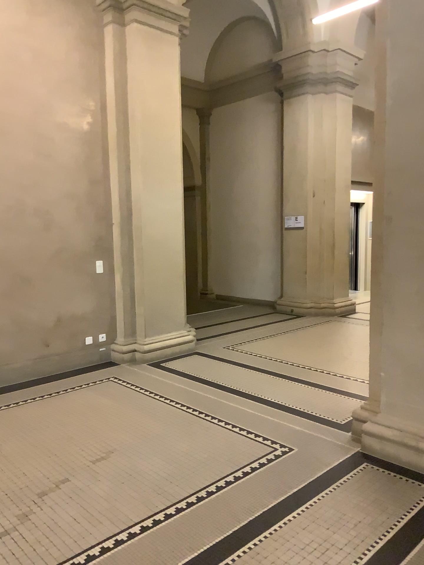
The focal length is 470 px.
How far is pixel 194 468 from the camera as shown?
308 centimetres

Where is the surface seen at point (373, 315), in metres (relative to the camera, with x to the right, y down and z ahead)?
(1.13, 0.28, 3.28)

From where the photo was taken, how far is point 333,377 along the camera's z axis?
4832 mm

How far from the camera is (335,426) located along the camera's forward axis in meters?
3.68

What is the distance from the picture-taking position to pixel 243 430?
11.9 feet

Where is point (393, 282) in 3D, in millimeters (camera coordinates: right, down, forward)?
(1223, 42, 3148)

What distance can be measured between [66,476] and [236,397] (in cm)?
181

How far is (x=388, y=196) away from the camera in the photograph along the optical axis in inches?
123

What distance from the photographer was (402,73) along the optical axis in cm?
301

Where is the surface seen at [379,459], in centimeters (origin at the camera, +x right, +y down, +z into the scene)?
(114, 124, 317)

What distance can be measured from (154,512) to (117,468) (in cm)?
57

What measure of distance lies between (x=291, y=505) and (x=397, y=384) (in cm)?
110

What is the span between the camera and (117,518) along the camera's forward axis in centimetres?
255

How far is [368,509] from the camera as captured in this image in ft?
8.49

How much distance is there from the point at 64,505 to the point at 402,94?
3236mm

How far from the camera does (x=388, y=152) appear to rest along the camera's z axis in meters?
3.09

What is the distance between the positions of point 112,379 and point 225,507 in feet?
8.22
